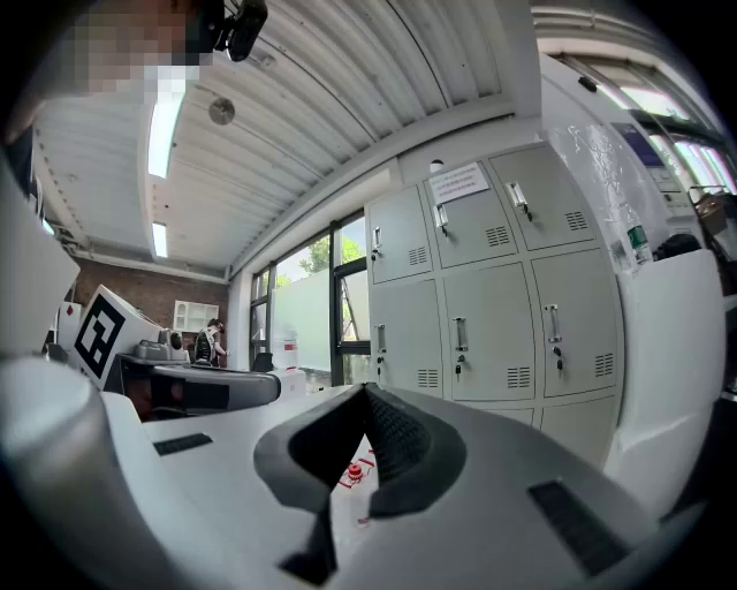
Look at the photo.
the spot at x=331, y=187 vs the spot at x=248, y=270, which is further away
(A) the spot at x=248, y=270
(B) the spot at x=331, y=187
(A)
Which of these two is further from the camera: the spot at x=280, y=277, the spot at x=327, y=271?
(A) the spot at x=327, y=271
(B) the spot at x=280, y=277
(B)
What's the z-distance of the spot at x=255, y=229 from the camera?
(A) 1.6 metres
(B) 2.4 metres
(B)
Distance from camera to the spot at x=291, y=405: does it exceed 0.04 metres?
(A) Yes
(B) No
(A)
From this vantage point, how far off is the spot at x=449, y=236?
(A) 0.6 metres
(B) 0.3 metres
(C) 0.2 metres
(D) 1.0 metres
(A)
